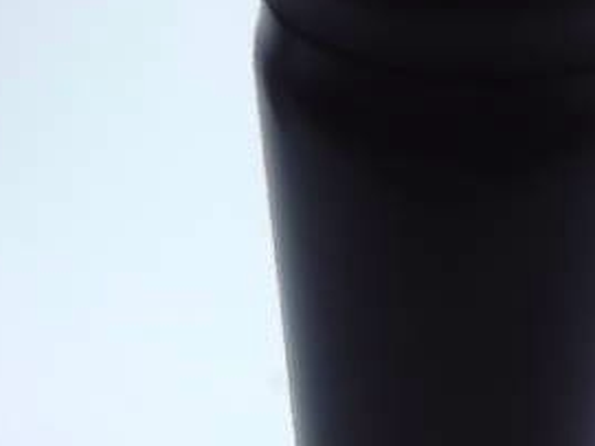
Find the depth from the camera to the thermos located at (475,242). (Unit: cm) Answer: 12.9
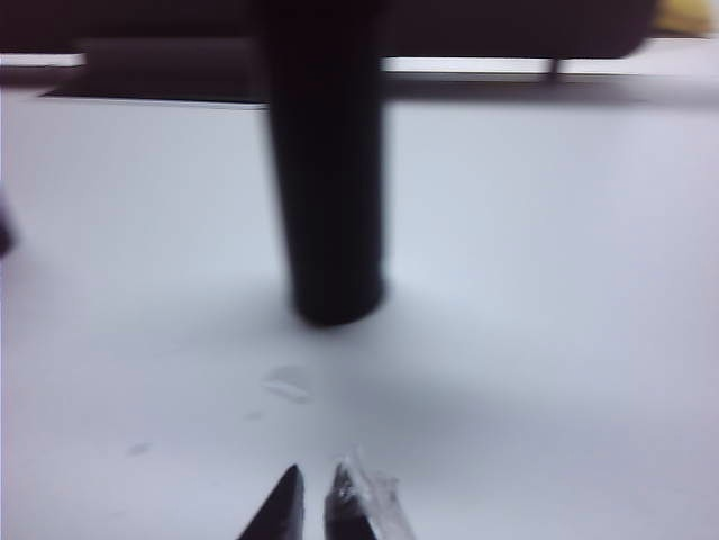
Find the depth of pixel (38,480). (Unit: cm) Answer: 23.3
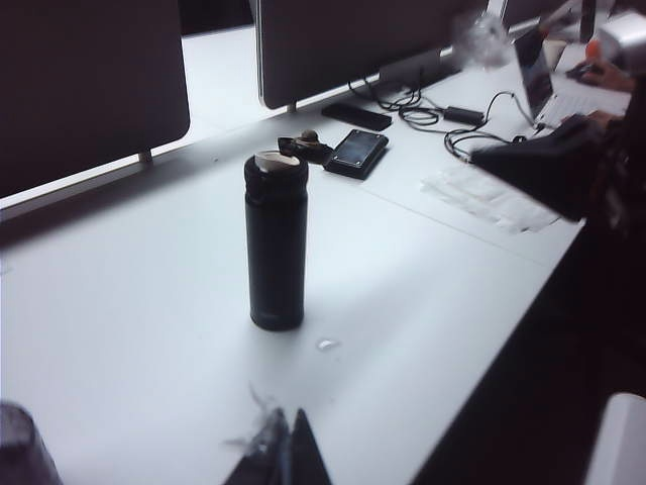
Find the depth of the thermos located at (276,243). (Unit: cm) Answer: 45.1
